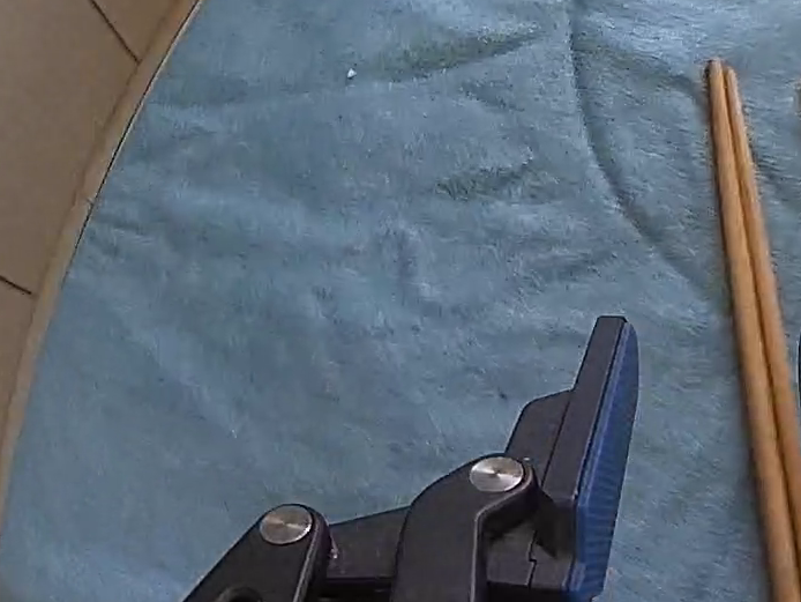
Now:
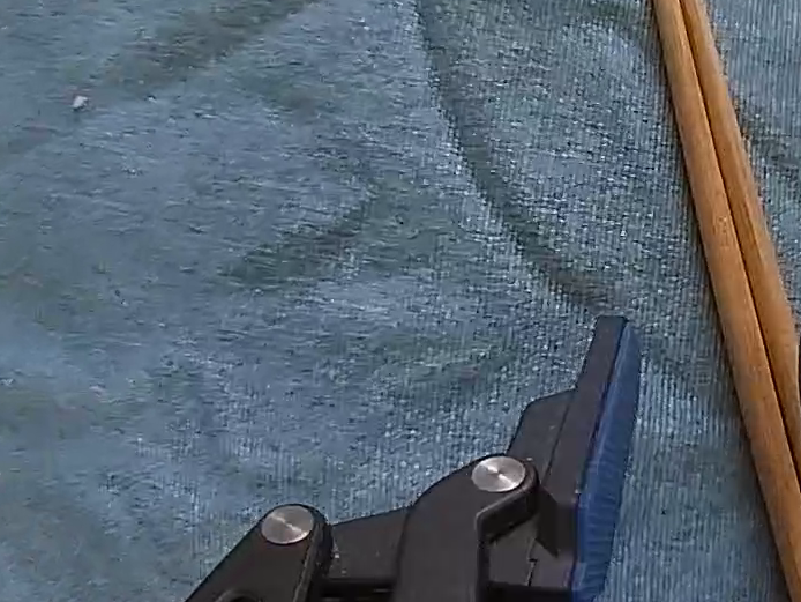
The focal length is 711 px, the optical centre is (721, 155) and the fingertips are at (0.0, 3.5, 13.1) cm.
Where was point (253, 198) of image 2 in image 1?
[463, 147]
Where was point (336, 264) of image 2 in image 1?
[511, 190]
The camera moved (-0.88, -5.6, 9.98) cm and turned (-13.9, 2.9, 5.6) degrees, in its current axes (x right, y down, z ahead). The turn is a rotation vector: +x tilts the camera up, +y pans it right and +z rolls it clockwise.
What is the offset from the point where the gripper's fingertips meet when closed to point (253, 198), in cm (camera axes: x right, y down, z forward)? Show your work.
Match in image 1: (463, 147)
Lens distortion: noticeable, but triangulation still works here
Corrected for the turn = (463, 147) rotated by (13.9, -2.9, -5.6) degrees = (405, -2)
Shift in y = -2 - 198 = -200 px
Pixels from centre = -2 - 155 = -157 px
Depth = (focal length · move down - pixels from centre · move ahead) / shift = (711 · (-5.6) - (-157) · 9.98) / (-200) = (-3981.6 - (-1566.86)) / (-200) = -2414.74 / (-200) = 12.1 cm
Right of the camera ≈ -9.5 cm
Down from the camera ≈ 0.9 cm
Offset = (right, down, depth) - fingertips = (-9.5, 0.9, 12.1) - (0.0, 3.5, 13.1) = (-9.5, -2.6, -1.0) cm
Is that point where the fingertips would close? no
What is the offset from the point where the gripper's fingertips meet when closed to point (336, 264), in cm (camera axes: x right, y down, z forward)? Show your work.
Match in image 1: (511, 190)
Lens distortion: noticeable, but triangulation still works here
Corrected for the turn = (511, 190) rotated by (13.9, -2.9, -5.6) degrees = (464, 38)
Shift in y = 38 - 264 = -226 px
Pixels from centre = 38 - 155 = -117 px
Depth = (focal length · move down - pixels from centre · move ahead) / shift = (711 · (-5.6) - (-117) · 9.98) / (-226) = (-3981.6 - (-1167.66)) / (-226) = -2813.94 / (-226) = 12.5 cm
Right of the camera ≈ -7.7 cm
Down from the camera ≈ 2.1 cm
Offset = (right, down, depth) - fingertips = (-7.7, 2.1, 12.5) - (0.0, 3.5, 13.1) = (-7.7, -1.4, -0.6) cm
Is that point where the fingertips would close? no
